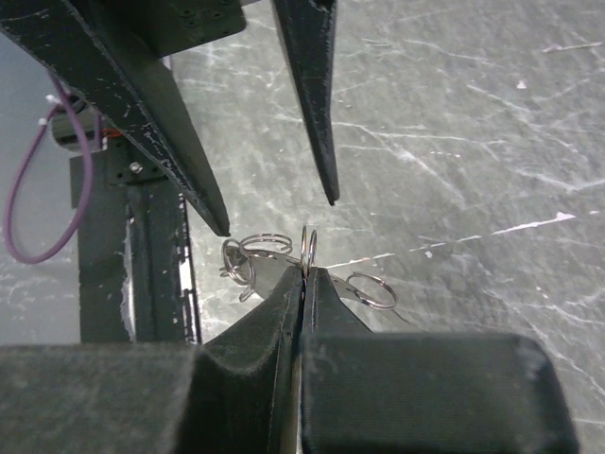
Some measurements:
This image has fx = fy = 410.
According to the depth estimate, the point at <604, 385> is 39.3 centimeters from the camera.
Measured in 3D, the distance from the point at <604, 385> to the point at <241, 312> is 37.6 centimeters.
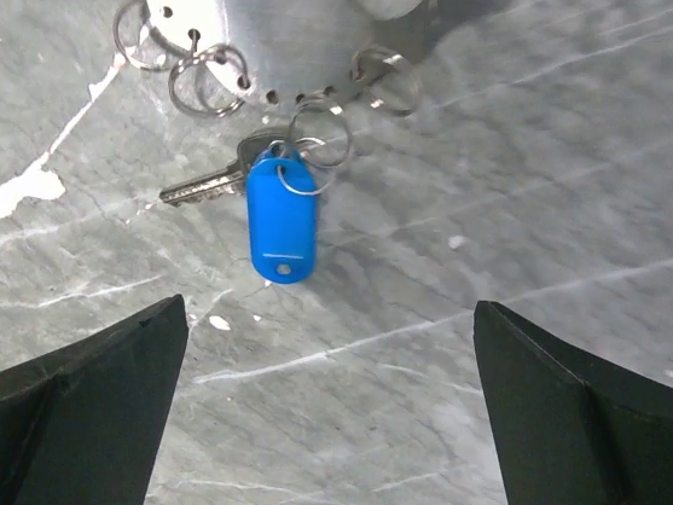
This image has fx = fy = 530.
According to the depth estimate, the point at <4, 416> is 7.3 centimeters from the camera.
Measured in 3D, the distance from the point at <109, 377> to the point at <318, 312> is 10.1 centimeters.
